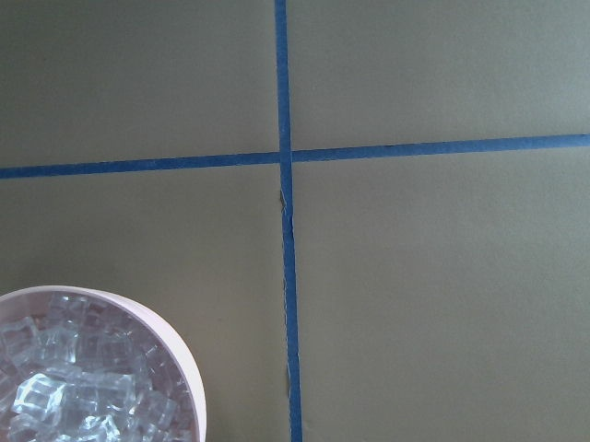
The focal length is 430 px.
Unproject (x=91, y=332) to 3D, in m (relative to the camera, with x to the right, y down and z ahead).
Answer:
(-0.156, 0.087, 0.326)

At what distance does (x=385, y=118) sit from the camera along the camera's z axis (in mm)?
366

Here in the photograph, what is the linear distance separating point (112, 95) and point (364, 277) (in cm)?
27.7

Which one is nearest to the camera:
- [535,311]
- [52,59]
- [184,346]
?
[184,346]

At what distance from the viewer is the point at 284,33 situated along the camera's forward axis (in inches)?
14.73

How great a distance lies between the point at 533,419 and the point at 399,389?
111 millimetres

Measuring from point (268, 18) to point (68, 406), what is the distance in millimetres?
352

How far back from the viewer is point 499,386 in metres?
0.353

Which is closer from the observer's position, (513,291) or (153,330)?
(153,330)

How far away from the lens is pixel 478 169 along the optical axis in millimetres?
359

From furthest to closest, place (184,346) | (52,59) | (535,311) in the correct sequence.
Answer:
(52,59)
(535,311)
(184,346)

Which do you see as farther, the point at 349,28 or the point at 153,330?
the point at 349,28

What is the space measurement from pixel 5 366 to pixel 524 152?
44.9 centimetres

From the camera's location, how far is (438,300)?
1.176 feet

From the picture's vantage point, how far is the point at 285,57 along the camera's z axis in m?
0.374

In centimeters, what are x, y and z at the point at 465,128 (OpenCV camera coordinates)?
(14.3, -7.7, 36.0)

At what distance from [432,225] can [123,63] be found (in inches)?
12.21

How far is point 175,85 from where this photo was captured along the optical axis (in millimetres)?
381

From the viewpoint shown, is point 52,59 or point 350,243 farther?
point 52,59

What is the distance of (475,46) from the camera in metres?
0.361

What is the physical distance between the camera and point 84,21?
38.9cm

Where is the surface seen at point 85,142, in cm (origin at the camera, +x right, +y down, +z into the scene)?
(-19.1, -7.0, 38.6)

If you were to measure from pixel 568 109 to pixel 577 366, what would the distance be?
21.3 centimetres
